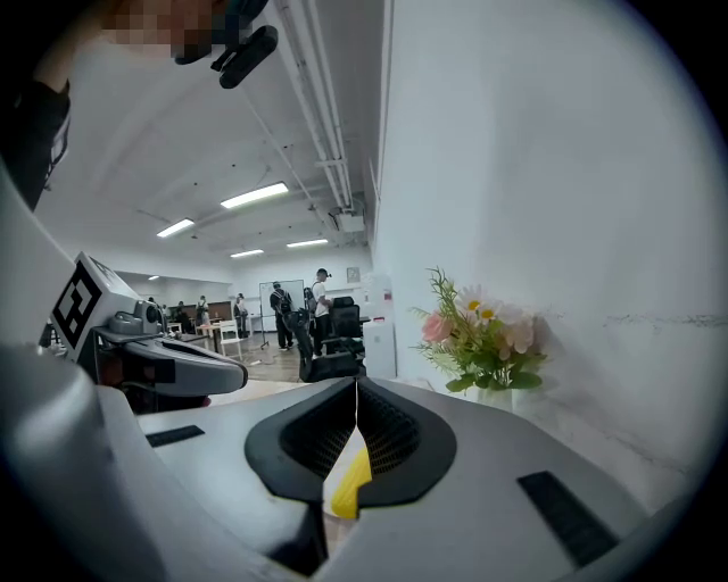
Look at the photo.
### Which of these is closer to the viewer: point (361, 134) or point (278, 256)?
point (361, 134)

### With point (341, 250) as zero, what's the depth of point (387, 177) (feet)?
about -11.2 feet

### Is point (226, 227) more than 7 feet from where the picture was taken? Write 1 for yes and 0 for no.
1

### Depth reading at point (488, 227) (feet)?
about 0.8 feet

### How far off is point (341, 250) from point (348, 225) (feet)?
about 3.2 feet

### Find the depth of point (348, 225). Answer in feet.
about 12.3 feet

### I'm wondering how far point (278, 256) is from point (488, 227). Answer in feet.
about 17.2 feet

